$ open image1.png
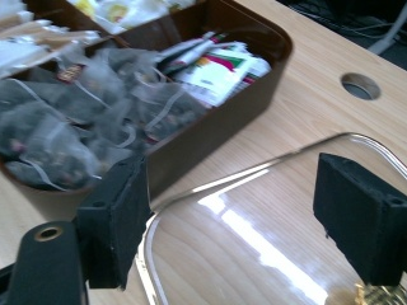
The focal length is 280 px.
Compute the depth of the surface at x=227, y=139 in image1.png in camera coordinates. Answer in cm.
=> It's 25.2 cm away.
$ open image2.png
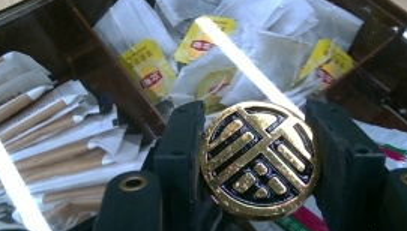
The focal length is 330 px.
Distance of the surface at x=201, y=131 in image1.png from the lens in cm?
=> The depth is 19.7 cm.
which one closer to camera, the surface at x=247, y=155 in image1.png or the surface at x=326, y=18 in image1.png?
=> The surface at x=247, y=155 in image1.png is closest.
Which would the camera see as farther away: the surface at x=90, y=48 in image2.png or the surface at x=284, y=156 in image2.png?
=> The farther one is the surface at x=90, y=48 in image2.png.
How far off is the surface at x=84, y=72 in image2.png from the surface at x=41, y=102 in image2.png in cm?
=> I'd say 4.6 cm.
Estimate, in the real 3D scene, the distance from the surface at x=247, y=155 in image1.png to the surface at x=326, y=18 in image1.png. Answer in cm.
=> I'd say 188.7 cm.
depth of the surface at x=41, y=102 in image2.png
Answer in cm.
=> It's roughly 16.7 cm from the lens.
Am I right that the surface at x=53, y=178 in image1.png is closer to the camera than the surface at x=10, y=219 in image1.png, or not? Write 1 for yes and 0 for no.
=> 1
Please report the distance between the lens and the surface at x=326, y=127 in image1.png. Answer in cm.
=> Looks like 28.2 cm.
